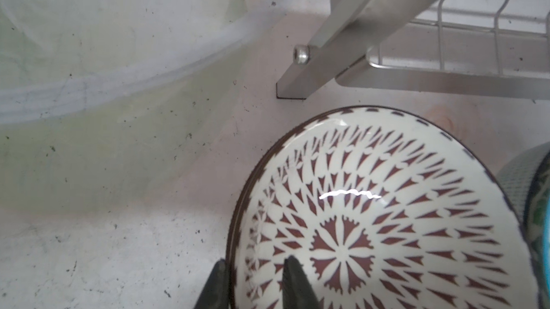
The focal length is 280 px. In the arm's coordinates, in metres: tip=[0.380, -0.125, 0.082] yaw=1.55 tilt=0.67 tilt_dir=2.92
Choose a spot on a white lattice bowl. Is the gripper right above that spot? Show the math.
White lattice bowl: pixel (368, 195)
Going straight down, the gripper lands at: (250, 267)
Gap right in the picture ≈ 0.057 m
Gap up in the picture ≈ 0.023 m
Picture right, in the arm's axes = (cos(yaw), sin(yaw)) = (cos(1.55), sin(1.55)) = (0.021, 1.000)
Picture up, in the arm's axes = (-sin(yaw), cos(yaw)) = (-1.000, 0.021)
Move = gap right · picture right + gap up · picture up = 0.057 · (0.021, 1.000) + 0.023 · (-1.000, 0.021) = (-0.022, 0.057) m
New position = tip + move = (0.380, -0.125) + (-0.022, 0.057) = (0.358, -0.068) m
Length of the move = √((-0.022)² + 0.057²) = 0.061 m
Lined up (within 0.02 m)? 0.061 ≥ 0.02, so no
